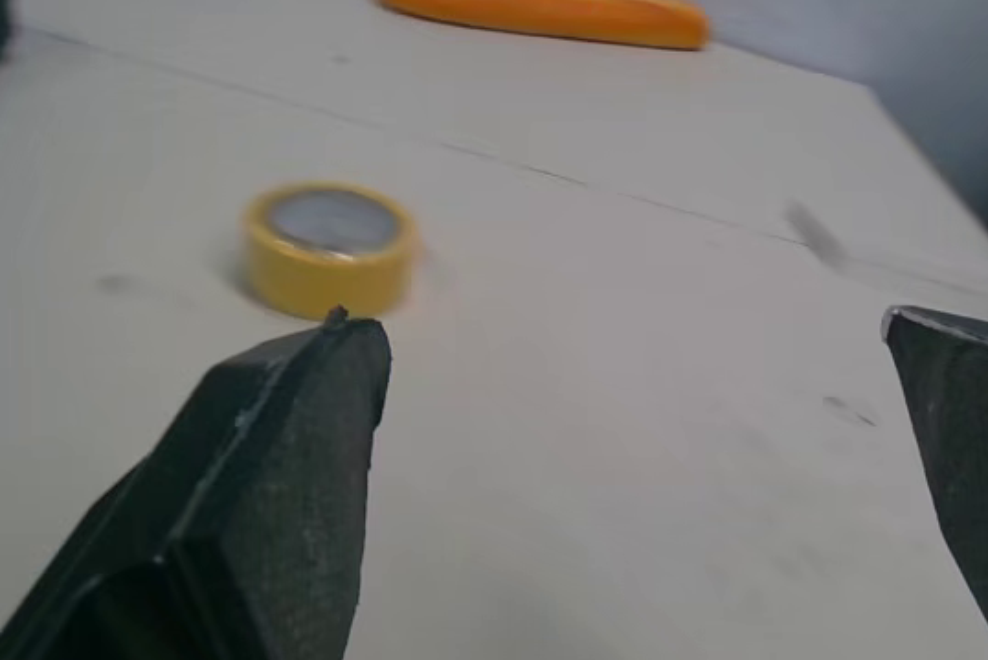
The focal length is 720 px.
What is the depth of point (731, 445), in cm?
19.9
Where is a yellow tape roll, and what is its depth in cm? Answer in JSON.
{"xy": [331, 245], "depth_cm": 20.4}
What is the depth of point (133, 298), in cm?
19.5
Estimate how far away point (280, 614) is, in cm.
6.3
